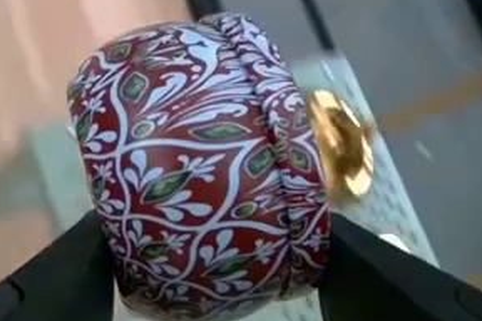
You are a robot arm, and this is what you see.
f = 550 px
Question: depth of the candle
Give it in millimetres.
Answer: 85 mm

Question: For a two-finger grasp, how wide is the candle (millimetres)?
Answer: 37 mm

Question: Give an estimate of the overall length of the candle. Give it in millimetres.
Answer: 54 mm

